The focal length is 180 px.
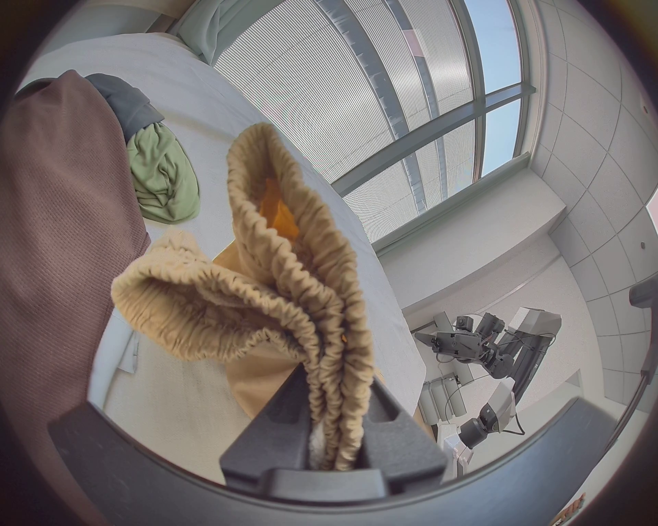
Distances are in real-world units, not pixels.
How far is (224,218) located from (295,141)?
3.638 ft

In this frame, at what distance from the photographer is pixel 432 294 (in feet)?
6.060

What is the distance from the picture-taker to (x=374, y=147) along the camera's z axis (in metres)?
1.251

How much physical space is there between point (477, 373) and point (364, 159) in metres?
2.730

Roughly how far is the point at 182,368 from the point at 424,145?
178.2 cm

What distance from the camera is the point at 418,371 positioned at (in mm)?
786

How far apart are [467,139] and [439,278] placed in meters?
1.538

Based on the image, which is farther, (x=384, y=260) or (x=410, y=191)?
(x=384, y=260)

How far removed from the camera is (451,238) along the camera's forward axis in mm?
1830

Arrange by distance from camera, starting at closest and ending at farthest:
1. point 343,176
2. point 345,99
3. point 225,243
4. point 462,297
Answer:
point 225,243, point 345,99, point 343,176, point 462,297

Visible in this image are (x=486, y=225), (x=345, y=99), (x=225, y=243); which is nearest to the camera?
(x=225, y=243)

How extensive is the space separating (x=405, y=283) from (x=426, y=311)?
0.773m

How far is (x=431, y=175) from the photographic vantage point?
154.0cm

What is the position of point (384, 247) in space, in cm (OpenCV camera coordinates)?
(68.8, -20.0, 212.2)

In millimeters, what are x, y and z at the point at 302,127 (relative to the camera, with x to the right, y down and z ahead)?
(-168, -881, 973)

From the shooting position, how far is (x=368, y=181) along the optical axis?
4.823ft

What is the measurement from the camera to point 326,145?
1.133 metres

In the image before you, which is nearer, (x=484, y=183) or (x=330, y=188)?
(x=330, y=188)

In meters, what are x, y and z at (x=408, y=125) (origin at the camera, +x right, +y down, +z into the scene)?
(0.647, -1.113, 1.137)

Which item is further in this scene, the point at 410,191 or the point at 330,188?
the point at 410,191

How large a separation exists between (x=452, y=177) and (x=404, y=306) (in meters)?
1.599

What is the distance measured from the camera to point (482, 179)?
1592 mm

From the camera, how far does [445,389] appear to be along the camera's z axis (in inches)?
66.00
